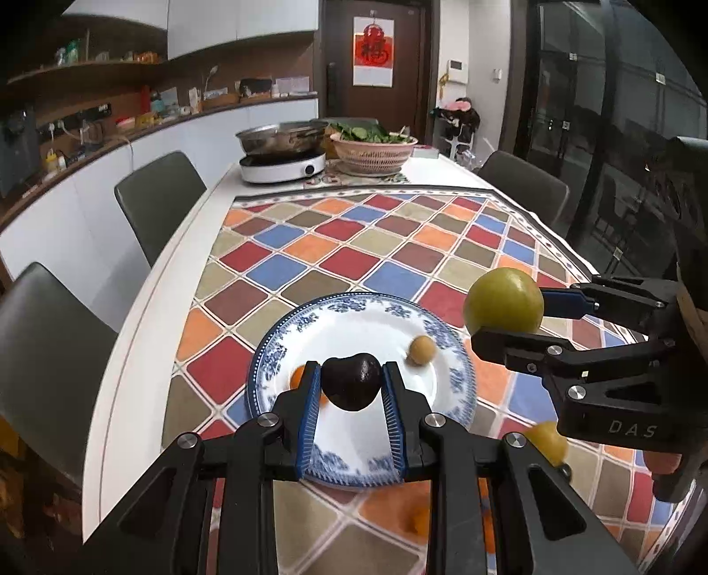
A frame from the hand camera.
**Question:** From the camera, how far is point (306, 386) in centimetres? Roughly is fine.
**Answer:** 10

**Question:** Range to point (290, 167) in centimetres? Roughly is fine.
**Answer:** 62

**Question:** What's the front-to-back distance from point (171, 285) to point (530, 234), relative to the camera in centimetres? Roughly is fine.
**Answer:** 14

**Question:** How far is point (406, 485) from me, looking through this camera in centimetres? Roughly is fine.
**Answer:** 18

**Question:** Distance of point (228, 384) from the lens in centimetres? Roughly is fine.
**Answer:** 25

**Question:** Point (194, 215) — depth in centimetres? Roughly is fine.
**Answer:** 56

